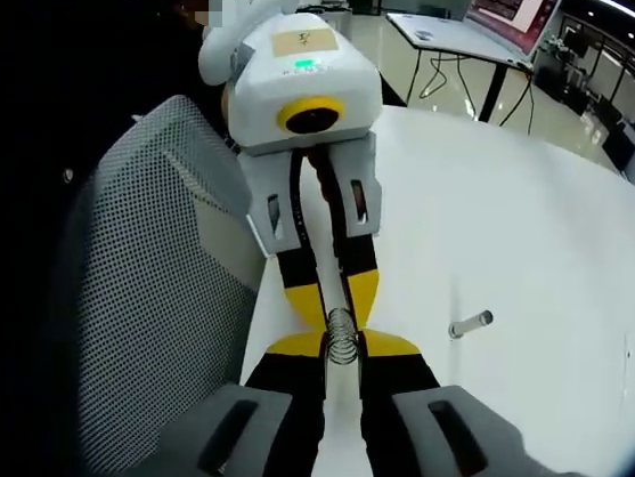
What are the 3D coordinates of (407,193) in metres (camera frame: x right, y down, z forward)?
(0.112, -0.056, 0.282)

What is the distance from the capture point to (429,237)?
24.7 cm

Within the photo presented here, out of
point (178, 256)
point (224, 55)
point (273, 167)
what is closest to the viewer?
point (224, 55)

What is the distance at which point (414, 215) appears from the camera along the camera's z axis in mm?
264

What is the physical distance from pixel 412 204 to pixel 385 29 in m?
4.21

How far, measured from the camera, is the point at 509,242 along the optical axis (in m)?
0.23

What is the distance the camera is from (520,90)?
1951 millimetres

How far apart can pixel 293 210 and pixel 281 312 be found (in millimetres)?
120

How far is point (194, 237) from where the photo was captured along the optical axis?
0.20 m

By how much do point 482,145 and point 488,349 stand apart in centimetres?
33.1

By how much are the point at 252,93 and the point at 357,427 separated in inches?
9.33

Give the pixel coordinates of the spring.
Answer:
[341,339]

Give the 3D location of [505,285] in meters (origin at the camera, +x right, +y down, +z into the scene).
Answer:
(0.206, 0.056, 0.204)

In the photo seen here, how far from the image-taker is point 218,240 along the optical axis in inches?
9.16

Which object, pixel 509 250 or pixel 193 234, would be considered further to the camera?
pixel 509 250

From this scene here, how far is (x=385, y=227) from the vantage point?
0.851ft

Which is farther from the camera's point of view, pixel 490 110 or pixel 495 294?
pixel 490 110

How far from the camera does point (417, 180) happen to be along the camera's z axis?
0.29m
